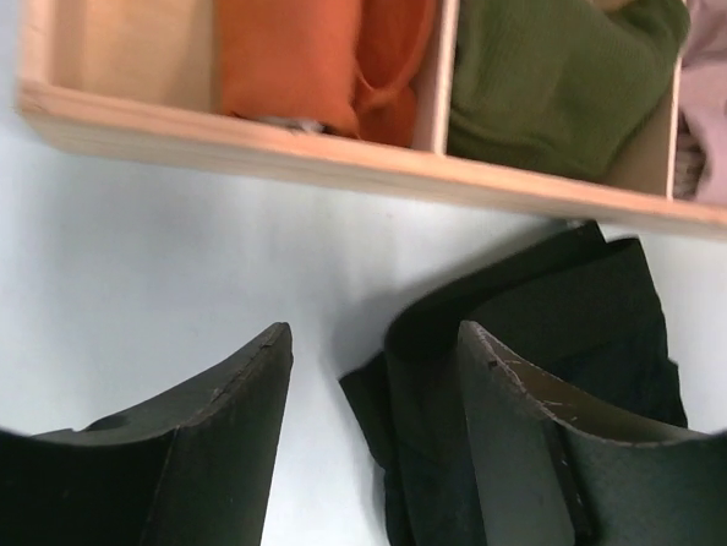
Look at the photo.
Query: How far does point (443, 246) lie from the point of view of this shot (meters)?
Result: About 0.210 meters
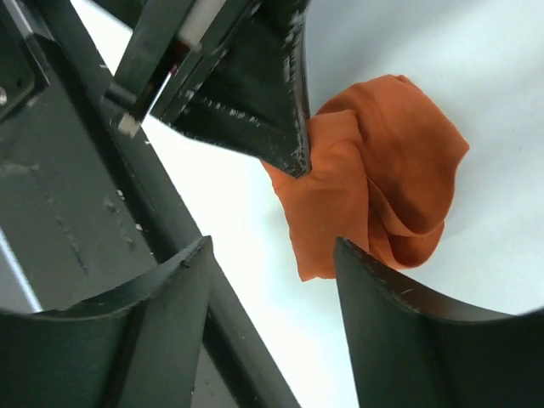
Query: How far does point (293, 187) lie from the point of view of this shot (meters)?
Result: About 0.194 meters
